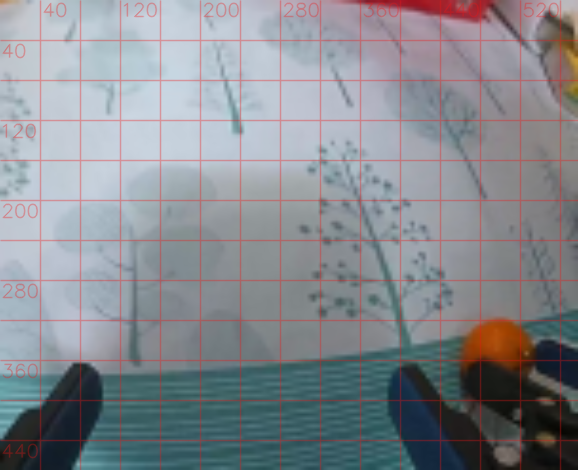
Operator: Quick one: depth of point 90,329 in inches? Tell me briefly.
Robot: Roughly 6.1 in from the viewpoint.
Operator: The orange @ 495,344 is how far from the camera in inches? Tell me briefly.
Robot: Around 6.6 in.
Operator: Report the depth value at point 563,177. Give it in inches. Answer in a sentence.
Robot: The camera is 11.8 in from point 563,177.
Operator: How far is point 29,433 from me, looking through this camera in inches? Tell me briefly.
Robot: Maybe 2.7 in.
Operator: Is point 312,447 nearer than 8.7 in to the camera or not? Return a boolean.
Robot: True
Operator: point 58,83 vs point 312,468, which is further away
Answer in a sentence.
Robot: It would be point 58,83.
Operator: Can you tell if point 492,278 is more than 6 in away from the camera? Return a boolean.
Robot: True
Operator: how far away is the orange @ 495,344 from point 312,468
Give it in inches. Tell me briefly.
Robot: ~4.0 in
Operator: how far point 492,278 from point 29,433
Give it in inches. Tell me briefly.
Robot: Just about 9.3 in.
